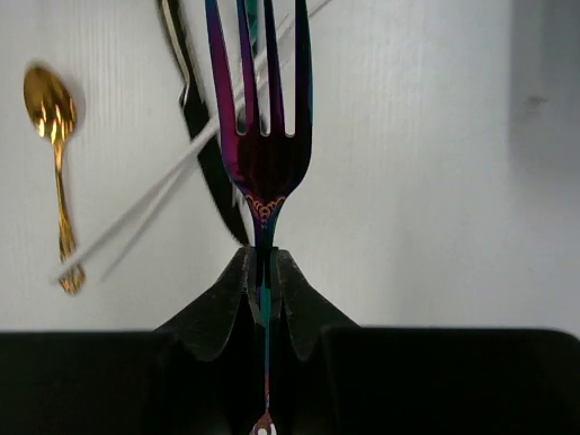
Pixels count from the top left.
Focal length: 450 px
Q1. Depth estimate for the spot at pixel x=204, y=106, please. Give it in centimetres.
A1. Roughly 30.3 cm.

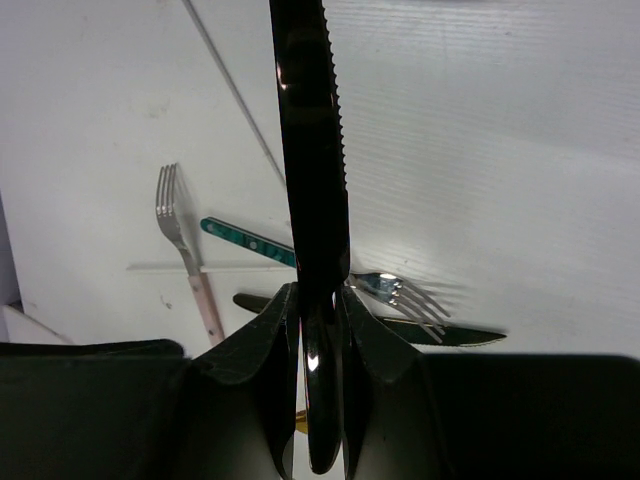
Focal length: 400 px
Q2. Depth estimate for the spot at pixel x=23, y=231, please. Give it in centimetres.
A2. Roughly 49.3 cm.

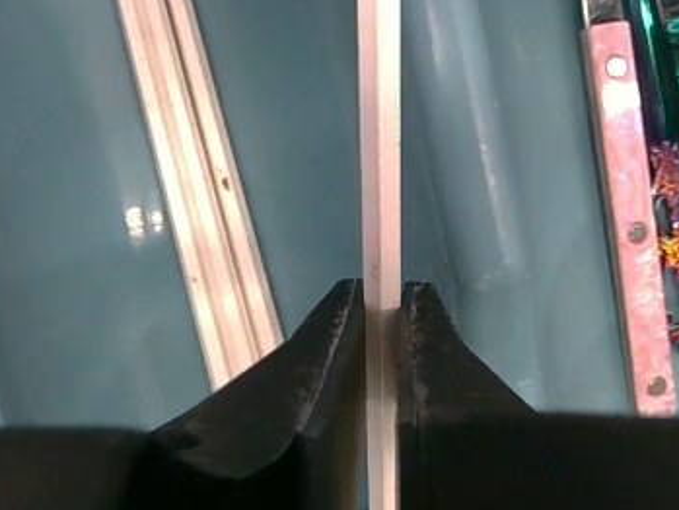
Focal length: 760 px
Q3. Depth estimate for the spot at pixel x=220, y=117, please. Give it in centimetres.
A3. Roughly 19.9 cm.

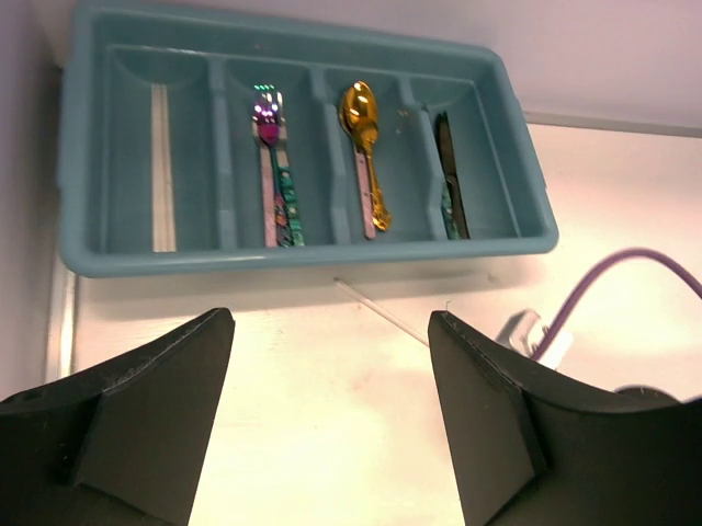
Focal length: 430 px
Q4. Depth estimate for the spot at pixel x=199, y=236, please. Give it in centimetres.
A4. Roughly 45.8 cm.

